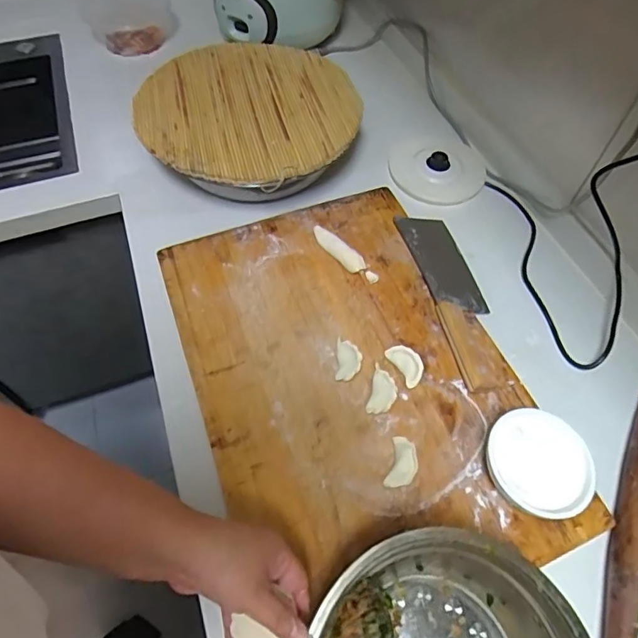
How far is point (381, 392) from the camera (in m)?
0.54
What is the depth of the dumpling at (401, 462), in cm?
50.8
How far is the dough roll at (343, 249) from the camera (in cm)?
67.1
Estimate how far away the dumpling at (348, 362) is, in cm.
57.6
